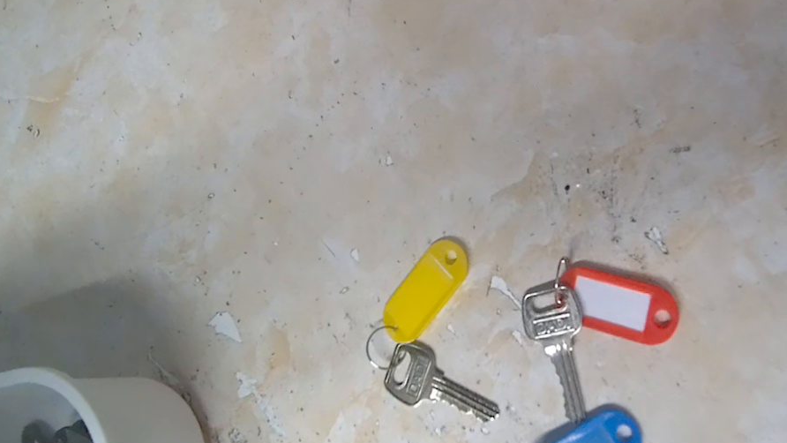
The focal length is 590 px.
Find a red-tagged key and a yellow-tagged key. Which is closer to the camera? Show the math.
Red-tagged key: pixel (631, 308), depth ≈ 23.3 cm
Yellow-tagged key: pixel (437, 275), depth ≈ 25.9 cm
Compare the depths: 23.3 < 25.9
Closer to the camera: red-tagged key
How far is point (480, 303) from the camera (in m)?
0.255
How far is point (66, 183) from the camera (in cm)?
33.9
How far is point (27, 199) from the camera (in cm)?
34.8
